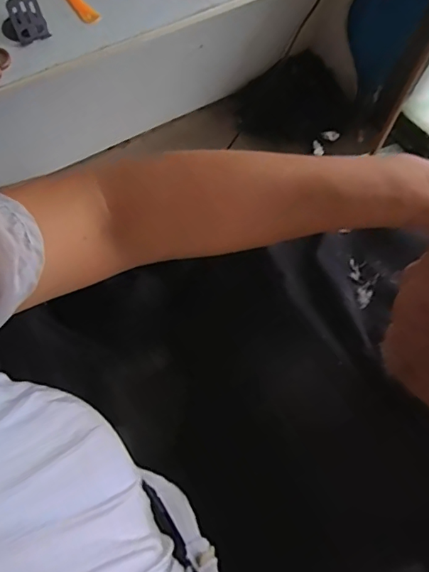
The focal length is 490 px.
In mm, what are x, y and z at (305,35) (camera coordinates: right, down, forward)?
(324, -898, 1677)

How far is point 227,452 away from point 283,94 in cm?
153.9

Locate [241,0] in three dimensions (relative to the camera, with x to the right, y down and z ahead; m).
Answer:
(0.058, -0.609, 0.977)

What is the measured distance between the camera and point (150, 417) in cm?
69.3

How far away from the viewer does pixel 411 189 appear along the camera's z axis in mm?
303

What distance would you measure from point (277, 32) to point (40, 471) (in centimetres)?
155.6

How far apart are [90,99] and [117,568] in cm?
100.9

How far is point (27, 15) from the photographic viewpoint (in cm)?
78.1

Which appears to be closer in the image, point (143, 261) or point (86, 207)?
point (86, 207)

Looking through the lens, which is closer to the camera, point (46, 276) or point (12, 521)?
point (12, 521)

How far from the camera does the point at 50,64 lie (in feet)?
2.673

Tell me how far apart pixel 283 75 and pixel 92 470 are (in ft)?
5.830

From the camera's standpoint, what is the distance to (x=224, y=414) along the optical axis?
64.4cm

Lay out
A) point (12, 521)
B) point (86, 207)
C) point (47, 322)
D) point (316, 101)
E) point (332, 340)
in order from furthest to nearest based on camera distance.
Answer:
point (316, 101), point (47, 322), point (332, 340), point (86, 207), point (12, 521)

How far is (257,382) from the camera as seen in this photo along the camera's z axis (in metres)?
0.633

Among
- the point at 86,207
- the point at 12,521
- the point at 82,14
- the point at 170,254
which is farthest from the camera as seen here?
the point at 82,14

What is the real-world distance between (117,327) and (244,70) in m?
1.190

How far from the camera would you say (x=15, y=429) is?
235 mm

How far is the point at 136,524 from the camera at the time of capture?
278 millimetres

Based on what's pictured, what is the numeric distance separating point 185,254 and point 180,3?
0.825 meters

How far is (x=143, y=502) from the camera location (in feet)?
1.005

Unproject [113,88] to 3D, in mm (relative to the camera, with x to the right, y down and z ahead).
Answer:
(-235, -459, 1063)

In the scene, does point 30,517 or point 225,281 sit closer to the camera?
point 30,517
